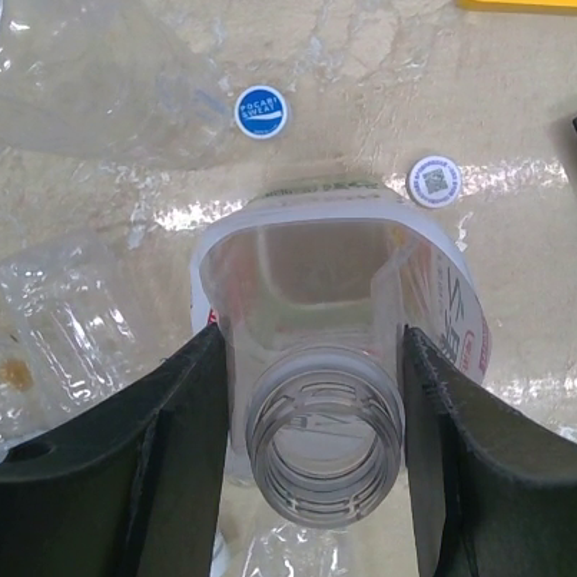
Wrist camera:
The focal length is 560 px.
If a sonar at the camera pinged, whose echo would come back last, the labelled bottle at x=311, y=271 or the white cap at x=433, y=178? the white cap
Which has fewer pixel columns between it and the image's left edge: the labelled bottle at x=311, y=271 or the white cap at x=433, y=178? the labelled bottle
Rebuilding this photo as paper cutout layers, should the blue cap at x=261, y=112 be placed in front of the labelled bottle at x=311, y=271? no
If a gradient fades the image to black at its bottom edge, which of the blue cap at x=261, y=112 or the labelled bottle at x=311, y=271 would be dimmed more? the labelled bottle
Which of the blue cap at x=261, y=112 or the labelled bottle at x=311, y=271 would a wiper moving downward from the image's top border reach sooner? the blue cap
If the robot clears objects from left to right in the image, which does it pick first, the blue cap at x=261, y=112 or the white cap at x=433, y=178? the blue cap
